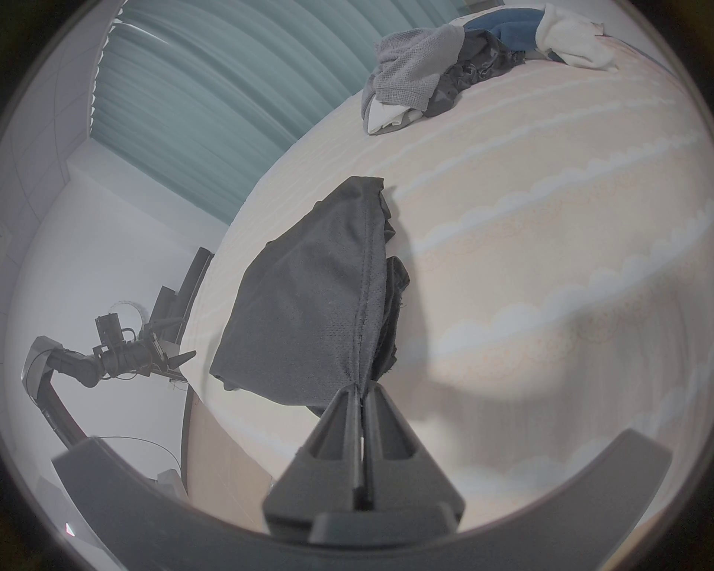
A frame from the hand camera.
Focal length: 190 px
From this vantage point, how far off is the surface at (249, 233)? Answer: I'd say 56.1 centimetres.
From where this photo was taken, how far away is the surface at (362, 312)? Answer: I'd estimate 12.1 centimetres.
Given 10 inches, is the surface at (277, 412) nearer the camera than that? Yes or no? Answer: Yes.
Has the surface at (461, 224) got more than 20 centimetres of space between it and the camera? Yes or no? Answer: No.
